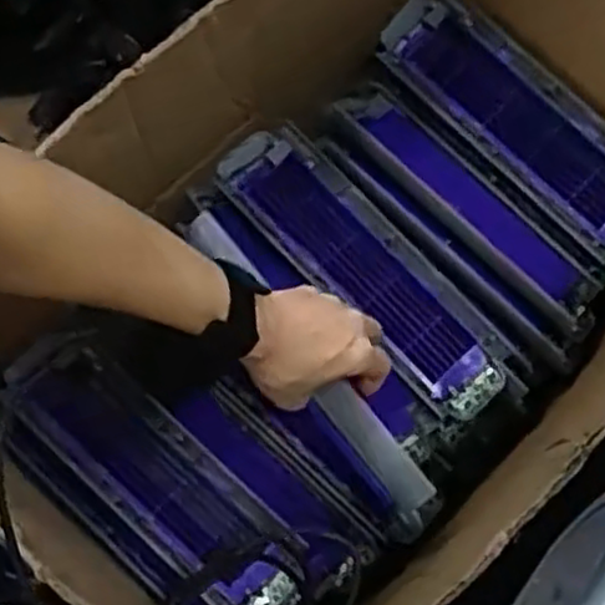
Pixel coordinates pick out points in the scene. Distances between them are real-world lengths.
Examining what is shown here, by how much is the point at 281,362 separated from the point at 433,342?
195mm

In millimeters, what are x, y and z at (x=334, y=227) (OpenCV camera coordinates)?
(26, -60, 693)

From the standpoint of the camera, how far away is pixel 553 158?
28.66 inches

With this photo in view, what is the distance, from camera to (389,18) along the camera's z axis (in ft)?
2.426

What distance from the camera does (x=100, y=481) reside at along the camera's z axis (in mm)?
644

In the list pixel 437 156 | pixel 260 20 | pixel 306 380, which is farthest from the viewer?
pixel 437 156

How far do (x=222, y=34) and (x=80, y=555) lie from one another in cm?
37.2

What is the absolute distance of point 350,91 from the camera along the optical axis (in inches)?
30.37

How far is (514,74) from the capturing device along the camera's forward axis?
2.343ft

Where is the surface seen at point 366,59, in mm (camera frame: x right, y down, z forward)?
(57, -214, 767)

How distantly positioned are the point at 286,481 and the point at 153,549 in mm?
114

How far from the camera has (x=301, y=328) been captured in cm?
53.0

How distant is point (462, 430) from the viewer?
27.67 inches

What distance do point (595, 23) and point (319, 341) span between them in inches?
13.77

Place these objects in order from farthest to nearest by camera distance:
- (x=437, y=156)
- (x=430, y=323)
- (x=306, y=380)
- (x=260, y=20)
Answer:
1. (x=437, y=156)
2. (x=430, y=323)
3. (x=260, y=20)
4. (x=306, y=380)

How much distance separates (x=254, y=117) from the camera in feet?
2.371

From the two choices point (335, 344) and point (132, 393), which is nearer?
point (335, 344)

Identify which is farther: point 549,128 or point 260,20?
point 549,128

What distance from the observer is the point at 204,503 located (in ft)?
2.186

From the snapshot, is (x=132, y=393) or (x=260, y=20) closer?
(x=260, y=20)

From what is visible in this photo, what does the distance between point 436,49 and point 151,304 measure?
1.326 ft

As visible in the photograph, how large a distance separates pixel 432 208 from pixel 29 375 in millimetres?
352

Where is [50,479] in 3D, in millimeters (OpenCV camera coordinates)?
(-193, 136, 649)
